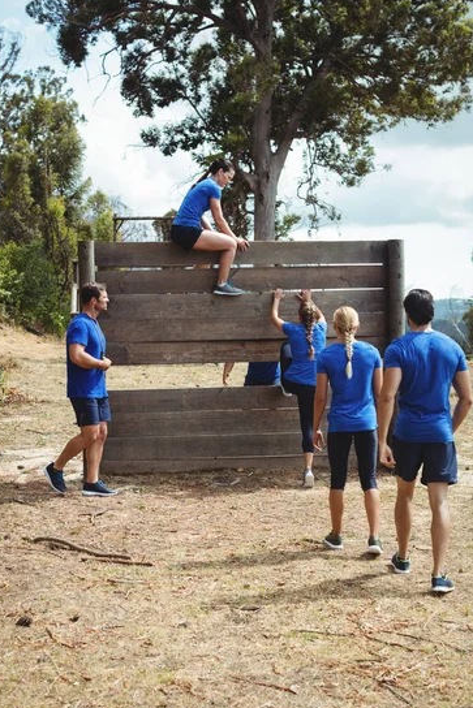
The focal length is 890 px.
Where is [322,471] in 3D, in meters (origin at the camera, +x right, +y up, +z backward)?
(0.94, -1.29, -9.78)

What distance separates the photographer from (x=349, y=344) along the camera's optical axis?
245 inches

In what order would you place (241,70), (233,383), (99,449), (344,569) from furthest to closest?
(241,70)
(233,383)
(99,449)
(344,569)

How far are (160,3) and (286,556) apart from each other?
21.7 m

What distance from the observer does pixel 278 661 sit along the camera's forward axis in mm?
4336

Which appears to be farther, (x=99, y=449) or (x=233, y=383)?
(x=233, y=383)

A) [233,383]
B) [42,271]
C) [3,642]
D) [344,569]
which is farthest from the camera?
[42,271]

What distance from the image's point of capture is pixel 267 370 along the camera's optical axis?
9894 millimetres

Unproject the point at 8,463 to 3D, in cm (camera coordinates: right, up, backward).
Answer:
(-252, -122, -989)

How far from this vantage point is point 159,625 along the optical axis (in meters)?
4.86

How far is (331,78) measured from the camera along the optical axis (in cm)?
2492

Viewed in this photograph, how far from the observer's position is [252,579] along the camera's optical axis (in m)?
5.76

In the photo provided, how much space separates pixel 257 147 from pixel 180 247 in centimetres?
1579

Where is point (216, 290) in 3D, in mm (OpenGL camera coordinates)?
(-206, 665, -9419)

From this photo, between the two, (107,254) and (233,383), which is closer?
(107,254)

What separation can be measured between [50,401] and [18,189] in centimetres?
2357

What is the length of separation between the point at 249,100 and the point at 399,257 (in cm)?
1363

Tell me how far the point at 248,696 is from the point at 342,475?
252 centimetres

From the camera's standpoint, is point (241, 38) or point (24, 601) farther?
point (241, 38)

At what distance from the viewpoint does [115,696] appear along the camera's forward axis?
12.9ft

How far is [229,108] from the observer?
22.8 m

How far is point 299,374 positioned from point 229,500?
4.71ft

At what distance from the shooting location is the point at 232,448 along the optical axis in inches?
377
